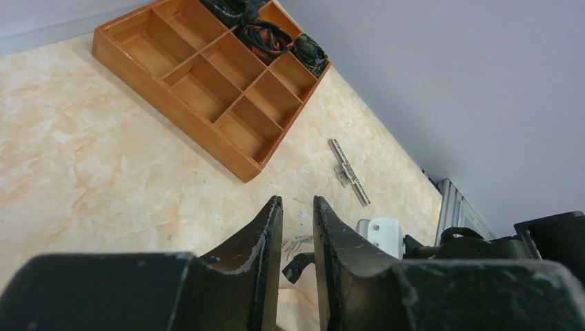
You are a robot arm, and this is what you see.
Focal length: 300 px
Query: Find the depth of the point at [437, 61]. I need it in centimetres. Number only.
Result: 69.0
Query: the depth at the point at [384, 111], in centimetres? Number only.
Result: 82.0
Query: Report the depth difference of the point at [259, 192] with respect to the point at [36, 180]. I need it in centimetres. Number only.
Result: 15.6
Query: Measure how far the point at [384, 111] and the point at [80, 126] are from each other. I need it in centimetres. Number only.
Result: 69.5
Query: Camera distance of the point at [80, 126], in centimetres? Number only.
Result: 33.7
